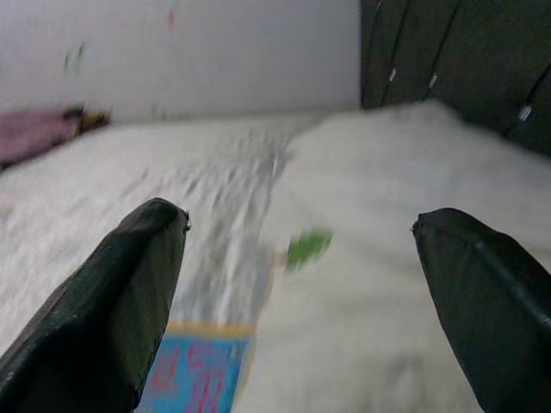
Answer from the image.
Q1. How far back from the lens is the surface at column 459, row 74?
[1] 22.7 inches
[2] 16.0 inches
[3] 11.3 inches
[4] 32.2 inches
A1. 1

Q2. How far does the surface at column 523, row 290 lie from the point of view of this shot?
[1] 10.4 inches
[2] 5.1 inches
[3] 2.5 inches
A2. 3

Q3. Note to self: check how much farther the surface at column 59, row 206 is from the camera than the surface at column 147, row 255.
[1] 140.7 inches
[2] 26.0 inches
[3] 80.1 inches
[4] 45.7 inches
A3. 2

